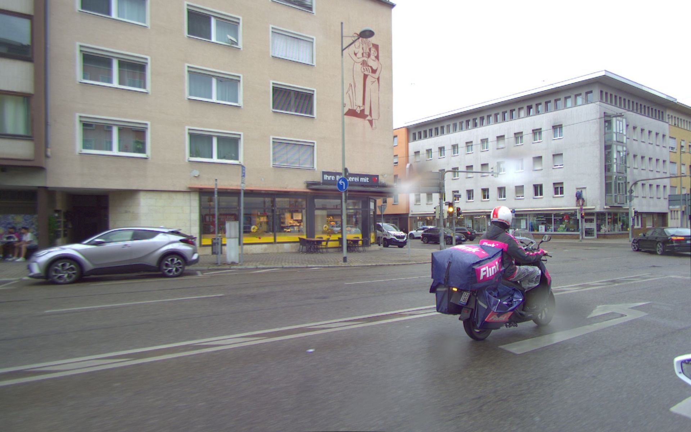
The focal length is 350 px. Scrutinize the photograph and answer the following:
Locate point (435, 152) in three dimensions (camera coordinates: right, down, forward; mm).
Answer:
(11932, -8724, 48377)

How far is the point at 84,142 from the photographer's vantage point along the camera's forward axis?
14901mm

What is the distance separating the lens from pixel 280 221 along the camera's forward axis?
23118 mm

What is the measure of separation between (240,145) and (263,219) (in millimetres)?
7267

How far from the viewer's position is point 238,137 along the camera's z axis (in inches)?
698

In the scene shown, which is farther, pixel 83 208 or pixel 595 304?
pixel 83 208

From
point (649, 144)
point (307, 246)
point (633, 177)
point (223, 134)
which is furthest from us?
point (649, 144)

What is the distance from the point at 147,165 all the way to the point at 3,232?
20.0ft

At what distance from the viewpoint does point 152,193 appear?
15876mm

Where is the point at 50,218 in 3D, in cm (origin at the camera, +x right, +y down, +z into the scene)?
(-1226, 0, 1461)

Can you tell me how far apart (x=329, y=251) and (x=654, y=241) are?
56.1 feet

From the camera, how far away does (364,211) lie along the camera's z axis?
21.5 m

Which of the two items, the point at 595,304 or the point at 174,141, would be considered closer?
the point at 595,304

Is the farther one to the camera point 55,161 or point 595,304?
point 55,161

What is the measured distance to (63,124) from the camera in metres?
14.3

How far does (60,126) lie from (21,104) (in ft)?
4.69

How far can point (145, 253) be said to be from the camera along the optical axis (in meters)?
10.6

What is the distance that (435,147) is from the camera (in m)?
48.4

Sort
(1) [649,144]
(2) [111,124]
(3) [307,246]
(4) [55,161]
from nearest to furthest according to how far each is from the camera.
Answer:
(4) [55,161] → (2) [111,124] → (3) [307,246] → (1) [649,144]

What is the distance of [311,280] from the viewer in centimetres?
937

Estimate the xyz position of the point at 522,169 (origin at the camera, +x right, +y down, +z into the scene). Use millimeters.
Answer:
(19704, -5352, 40142)

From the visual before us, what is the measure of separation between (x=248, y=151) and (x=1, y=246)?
34.7 ft

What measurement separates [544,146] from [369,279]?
36.7 meters
